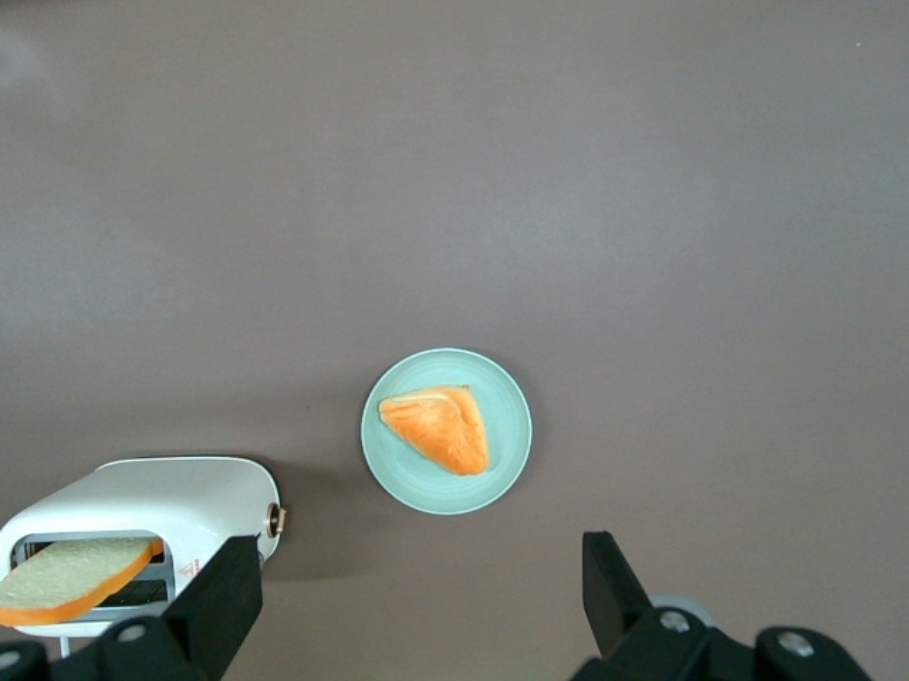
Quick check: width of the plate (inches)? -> ~8 inches
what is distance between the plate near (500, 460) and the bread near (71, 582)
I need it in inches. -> ~17 inches
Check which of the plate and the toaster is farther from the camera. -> the plate
